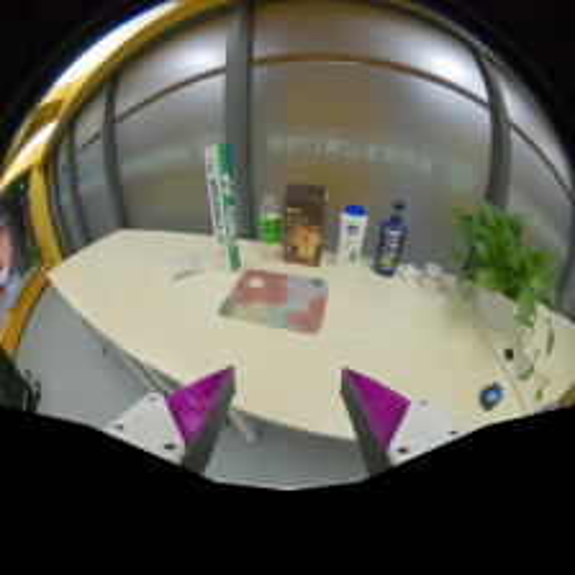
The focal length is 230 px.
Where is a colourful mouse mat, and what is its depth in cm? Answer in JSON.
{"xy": [275, 299], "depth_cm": 58.6}
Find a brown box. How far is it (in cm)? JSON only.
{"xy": [306, 224], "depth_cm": 62.8}
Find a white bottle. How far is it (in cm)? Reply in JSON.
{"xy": [352, 234], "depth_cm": 62.0}
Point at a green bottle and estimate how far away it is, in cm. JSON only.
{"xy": [268, 227], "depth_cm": 66.9}
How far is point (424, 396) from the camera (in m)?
0.35
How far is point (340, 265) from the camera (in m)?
0.69
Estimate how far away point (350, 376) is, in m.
0.14
